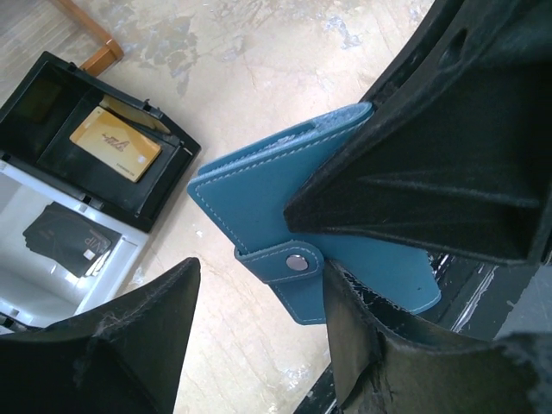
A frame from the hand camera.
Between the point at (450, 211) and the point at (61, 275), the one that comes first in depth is the point at (450, 211).
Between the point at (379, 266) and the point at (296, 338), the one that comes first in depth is the point at (379, 266).
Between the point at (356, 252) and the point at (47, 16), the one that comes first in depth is the point at (356, 252).
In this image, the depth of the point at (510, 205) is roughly 0.097 meters.
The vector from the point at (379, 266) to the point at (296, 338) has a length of 0.299 meters.
